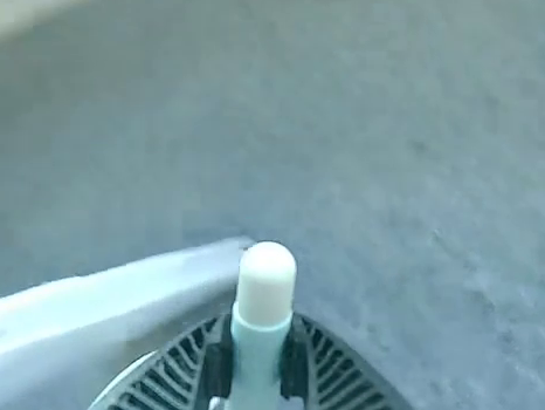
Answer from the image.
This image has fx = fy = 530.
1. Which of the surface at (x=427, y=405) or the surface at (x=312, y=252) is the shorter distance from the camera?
the surface at (x=427, y=405)
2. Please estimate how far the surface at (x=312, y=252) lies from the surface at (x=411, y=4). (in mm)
171 millimeters
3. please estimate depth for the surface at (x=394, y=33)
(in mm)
338 millimeters
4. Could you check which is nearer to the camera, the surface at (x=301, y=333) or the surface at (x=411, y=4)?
the surface at (x=301, y=333)
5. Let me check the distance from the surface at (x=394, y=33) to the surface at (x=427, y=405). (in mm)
224 millimeters
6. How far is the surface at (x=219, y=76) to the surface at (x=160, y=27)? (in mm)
101 millimeters
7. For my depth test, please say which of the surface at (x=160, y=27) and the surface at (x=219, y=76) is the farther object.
the surface at (x=160, y=27)
